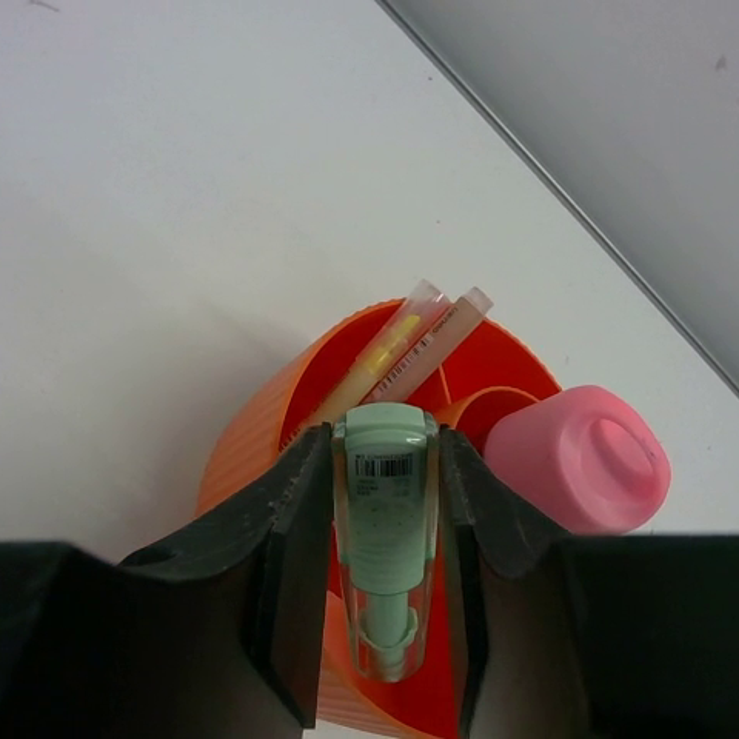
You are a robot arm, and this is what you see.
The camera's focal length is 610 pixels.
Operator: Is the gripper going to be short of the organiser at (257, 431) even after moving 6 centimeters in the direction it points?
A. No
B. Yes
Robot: A
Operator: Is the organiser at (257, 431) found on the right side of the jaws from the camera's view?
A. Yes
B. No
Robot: B
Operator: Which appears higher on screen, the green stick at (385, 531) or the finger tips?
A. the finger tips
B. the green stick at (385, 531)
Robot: A
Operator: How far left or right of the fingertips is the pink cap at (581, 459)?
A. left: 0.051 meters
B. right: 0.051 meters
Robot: B
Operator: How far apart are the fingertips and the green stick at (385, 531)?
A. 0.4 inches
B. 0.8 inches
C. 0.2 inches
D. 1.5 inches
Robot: B
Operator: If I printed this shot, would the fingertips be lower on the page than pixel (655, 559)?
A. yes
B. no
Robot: B
